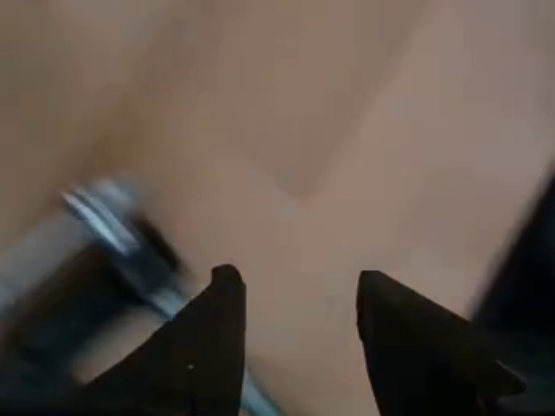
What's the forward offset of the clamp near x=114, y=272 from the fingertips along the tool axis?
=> ~6.5 centimeters
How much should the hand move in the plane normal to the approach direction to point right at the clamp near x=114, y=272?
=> left 5.9 centimeters; down 2.9 centimeters
